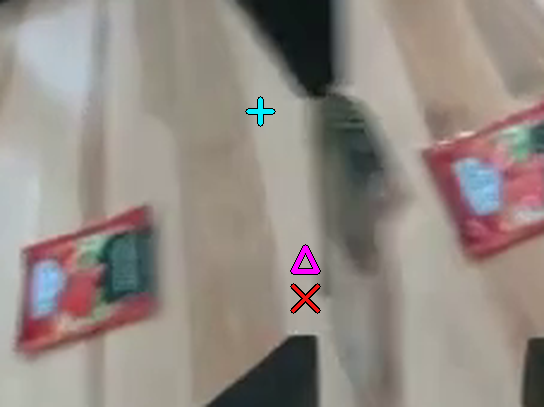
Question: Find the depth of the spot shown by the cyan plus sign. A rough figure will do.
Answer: 43 centimetres

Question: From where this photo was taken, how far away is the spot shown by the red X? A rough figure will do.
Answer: 35 centimetres

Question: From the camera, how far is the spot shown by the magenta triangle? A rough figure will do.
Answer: 36 centimetres

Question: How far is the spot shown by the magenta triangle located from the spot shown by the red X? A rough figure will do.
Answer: 2 centimetres

